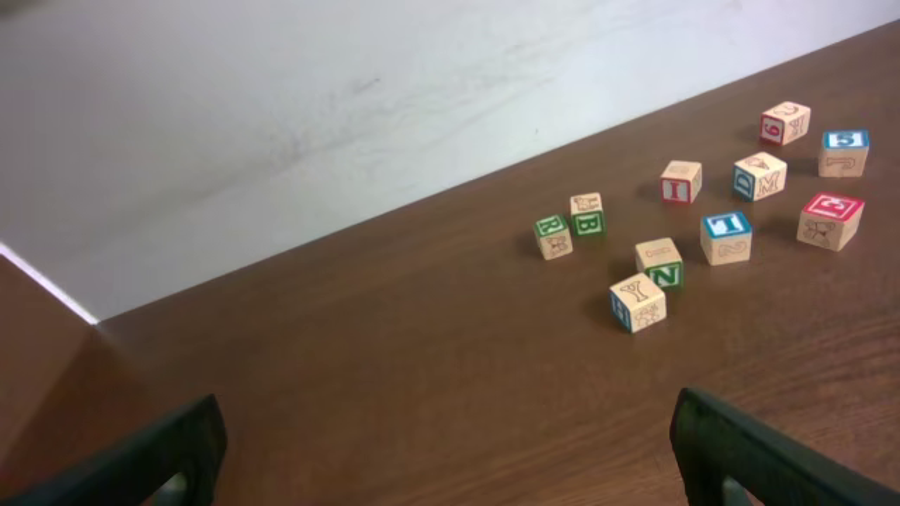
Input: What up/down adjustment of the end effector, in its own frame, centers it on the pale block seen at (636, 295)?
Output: 11.3 cm down
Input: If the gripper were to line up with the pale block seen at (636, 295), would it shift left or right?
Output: right
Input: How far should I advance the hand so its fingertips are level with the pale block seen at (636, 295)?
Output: about 23.4 cm
